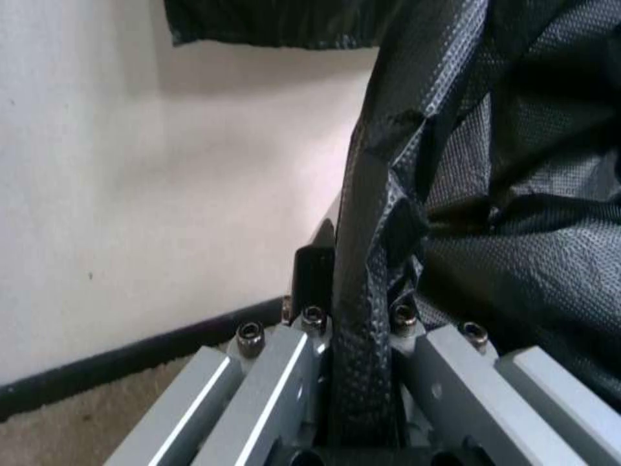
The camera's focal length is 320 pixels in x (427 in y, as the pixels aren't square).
Input: Report the point-to-point distance between the spot at [253, 108] and the spot at [180, 355]. Use cm.
Output: 31.6 cm
Input: The spot at [91, 145] and the spot at [180, 355]: which is further from the camera?
Output: The spot at [180, 355]
Input: What's the z-distance of the spot at [253, 108] from the camera? Use cm.
Output: 31.6 cm
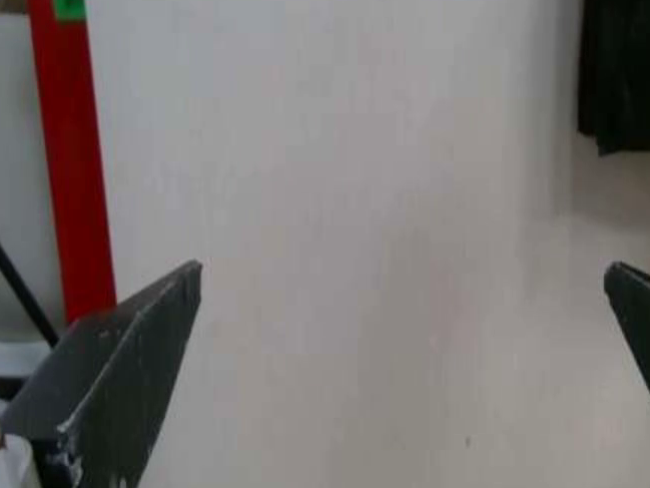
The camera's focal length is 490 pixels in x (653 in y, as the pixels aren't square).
Input: Report the point-to-point distance between the spot at [574, 328] and the spot at [229, 84]. Use cm.
Output: 35.8 cm
Input: The spot at [24, 303] and the spot at [131, 53]: which is further from the camera?
Output: The spot at [24, 303]
Input: What's the z-distance of the spot at [574, 328] from the camera? Use cm.
Output: 43.9 cm
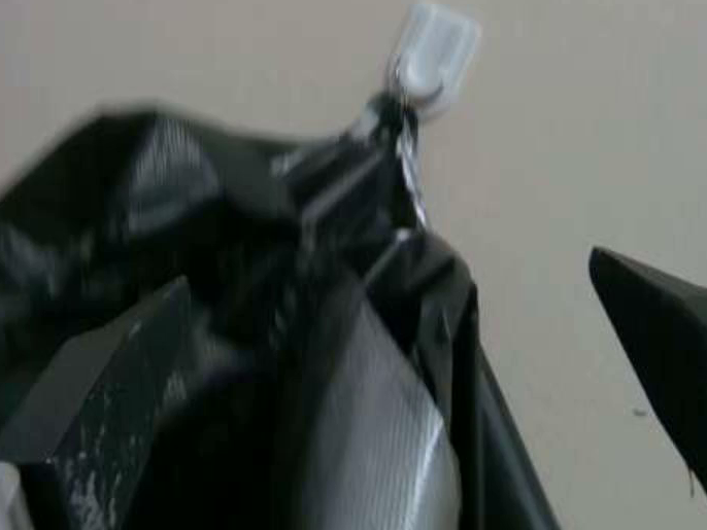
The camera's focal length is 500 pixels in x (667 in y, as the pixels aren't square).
Input: Report the point-to-point distance between the spot at [217, 96] and the spot at [578, 484]. Use cm.
Output: 26.6 cm
Input: The spot at [578, 484] and the spot at [217, 96]: which is further from the camera?
Output: The spot at [217, 96]
Input: What's the z-distance of the spot at [648, 436] from the camera? Use cm.
Output: 22.8 cm
